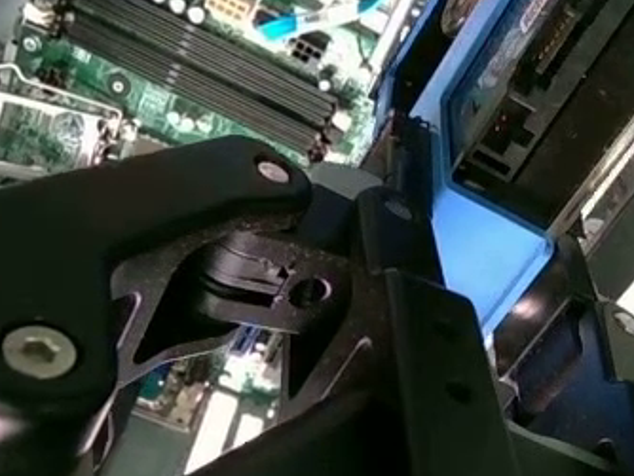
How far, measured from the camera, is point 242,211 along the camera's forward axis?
10.0cm

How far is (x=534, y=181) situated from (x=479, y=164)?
0.010 metres

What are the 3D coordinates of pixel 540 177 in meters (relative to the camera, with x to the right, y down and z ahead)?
(0.040, -0.011, 0.132)

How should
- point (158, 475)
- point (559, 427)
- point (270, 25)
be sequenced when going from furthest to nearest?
point (158, 475) > point (270, 25) > point (559, 427)

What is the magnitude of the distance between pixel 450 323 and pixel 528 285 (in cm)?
5.0

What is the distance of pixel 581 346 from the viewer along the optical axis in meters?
0.115

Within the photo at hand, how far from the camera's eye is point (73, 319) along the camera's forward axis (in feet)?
0.243

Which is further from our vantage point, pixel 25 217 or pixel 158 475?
pixel 158 475

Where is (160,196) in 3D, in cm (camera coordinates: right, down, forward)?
(-1.9, -0.5, 9.6)

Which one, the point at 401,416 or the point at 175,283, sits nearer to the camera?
the point at 401,416

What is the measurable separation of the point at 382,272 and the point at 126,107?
324mm

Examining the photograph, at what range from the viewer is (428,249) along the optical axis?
11.0cm

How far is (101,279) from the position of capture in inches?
3.16

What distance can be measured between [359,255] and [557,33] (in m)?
0.053

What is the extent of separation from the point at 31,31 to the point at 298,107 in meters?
0.131

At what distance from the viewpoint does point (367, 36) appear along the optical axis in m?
0.360

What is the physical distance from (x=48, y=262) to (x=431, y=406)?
4.1 cm

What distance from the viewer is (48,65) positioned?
38.9 cm

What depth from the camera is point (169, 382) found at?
46.7cm

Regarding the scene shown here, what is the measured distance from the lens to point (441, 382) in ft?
0.265

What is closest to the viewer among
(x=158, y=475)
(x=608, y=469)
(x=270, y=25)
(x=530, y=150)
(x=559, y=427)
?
(x=608, y=469)

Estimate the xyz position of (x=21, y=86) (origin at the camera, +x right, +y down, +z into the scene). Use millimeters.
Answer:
(-140, -73, 384)

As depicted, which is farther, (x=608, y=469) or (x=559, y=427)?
(x=559, y=427)
